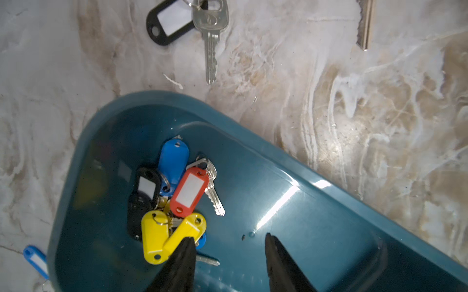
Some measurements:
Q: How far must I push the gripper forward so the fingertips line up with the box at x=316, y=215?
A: 4.1 centimeters
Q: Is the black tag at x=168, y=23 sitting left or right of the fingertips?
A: Left
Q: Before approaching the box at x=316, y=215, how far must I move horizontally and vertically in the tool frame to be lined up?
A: 7.4 centimeters to the right, 2.2 centimeters down
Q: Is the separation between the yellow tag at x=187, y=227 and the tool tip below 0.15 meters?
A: Yep
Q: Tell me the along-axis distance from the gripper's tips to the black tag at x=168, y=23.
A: 8.3 centimeters
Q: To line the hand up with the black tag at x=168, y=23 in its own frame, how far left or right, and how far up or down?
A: 4.6 centimeters to the left, 11.2 centimeters up
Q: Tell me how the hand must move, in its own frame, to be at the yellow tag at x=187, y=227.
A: 4.0 centimeters to the left, 3.5 centimeters down, 4.1 centimeters forward
